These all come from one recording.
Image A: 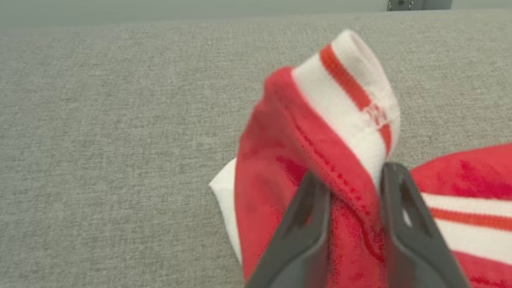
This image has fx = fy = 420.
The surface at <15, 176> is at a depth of 19.4 cm.
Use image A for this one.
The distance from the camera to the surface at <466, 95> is 21.2 cm.
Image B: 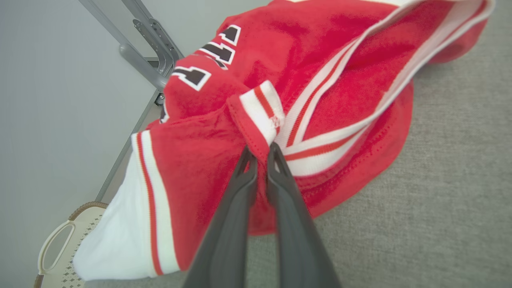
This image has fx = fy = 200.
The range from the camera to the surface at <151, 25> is 50.5 cm.
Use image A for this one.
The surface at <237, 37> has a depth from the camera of 25.9 cm.
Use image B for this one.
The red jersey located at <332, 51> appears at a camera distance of 14.4 cm.
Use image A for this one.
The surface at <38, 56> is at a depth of 24.9 cm.
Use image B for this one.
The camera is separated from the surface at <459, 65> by 11.6 cm.
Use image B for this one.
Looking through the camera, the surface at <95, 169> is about 43.6 cm away.
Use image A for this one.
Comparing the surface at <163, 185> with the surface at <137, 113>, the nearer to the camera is the surface at <163, 185>.
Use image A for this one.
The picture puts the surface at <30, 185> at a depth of 19.0 cm.
